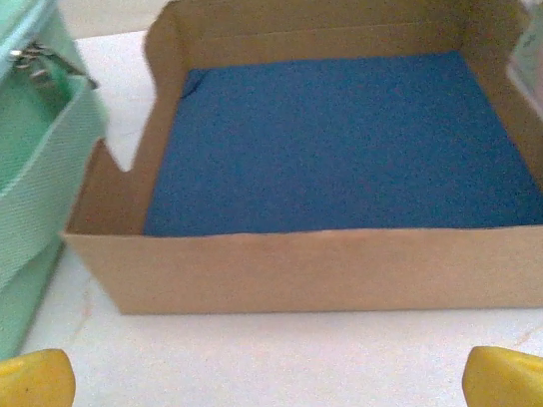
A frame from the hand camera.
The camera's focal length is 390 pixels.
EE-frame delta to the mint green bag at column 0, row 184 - Left: 4 inches, then up: 1 inch, then forward: 3 inches.
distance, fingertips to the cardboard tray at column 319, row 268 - 2 inches.
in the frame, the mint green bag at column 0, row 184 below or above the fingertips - Above.
